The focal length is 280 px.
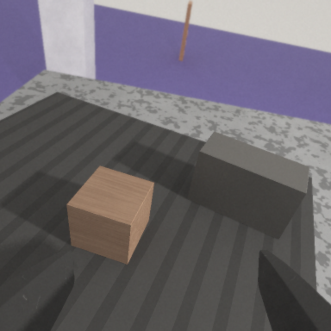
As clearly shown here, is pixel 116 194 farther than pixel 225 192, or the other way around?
pixel 225 192

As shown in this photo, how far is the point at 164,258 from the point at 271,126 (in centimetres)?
26.2

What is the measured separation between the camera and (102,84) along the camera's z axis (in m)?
0.41

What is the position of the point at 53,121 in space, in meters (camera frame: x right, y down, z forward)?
(-0.121, -0.047, 0.315)

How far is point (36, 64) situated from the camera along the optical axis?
2.24 meters

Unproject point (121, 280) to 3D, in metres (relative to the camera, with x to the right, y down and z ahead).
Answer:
(-0.028, 0.073, 0.183)

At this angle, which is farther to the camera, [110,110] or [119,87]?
[119,87]

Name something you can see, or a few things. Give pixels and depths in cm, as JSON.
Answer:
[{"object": "cube", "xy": [109, 214], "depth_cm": 17.2}, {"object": "block", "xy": [248, 184], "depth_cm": 21.1}]

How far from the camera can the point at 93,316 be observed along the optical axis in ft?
0.54

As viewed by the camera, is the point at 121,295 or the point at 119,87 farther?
the point at 119,87

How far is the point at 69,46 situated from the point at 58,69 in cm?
14.1

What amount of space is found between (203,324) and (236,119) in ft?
0.91

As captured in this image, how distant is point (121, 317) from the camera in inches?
6.53

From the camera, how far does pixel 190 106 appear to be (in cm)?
39.3

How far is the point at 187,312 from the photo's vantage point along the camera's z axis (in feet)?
0.56

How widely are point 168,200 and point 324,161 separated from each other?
0.21 metres

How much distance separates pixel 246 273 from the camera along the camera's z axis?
19.7 centimetres

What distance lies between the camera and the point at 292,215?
20.7 centimetres
